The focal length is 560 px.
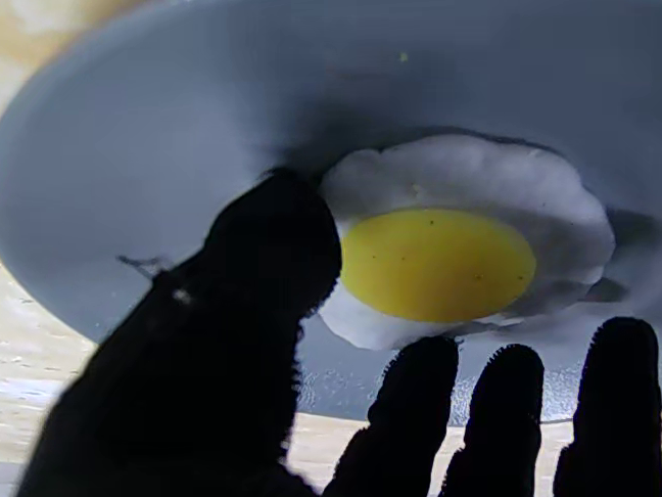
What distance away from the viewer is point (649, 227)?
107 mm

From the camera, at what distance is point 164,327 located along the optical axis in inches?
2.87

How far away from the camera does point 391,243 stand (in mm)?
111

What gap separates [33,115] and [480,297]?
0.286ft

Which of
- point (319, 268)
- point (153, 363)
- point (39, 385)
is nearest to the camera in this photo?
point (153, 363)

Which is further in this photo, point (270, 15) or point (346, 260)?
point (346, 260)

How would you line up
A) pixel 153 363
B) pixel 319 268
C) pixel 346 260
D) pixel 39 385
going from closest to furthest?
pixel 153 363 → pixel 319 268 → pixel 346 260 → pixel 39 385

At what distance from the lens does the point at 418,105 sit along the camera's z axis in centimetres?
9.0

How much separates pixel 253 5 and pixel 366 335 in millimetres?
87

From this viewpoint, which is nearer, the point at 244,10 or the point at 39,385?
the point at 244,10

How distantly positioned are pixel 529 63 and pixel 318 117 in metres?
0.034

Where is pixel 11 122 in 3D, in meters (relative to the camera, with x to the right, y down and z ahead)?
(-0.044, -0.017, 0.088)

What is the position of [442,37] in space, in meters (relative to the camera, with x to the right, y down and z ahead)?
(0.015, -0.028, 0.075)

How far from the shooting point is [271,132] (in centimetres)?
9.5

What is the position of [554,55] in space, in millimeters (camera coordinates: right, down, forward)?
(30, -26, 74)

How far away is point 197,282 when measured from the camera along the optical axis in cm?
7.8

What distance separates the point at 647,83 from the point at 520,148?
0.025 m

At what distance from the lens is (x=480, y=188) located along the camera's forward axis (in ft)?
0.331

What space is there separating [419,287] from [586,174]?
42 millimetres

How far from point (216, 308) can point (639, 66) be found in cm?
6.5

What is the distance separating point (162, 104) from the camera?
0.087 m

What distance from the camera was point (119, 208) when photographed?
0.109 metres
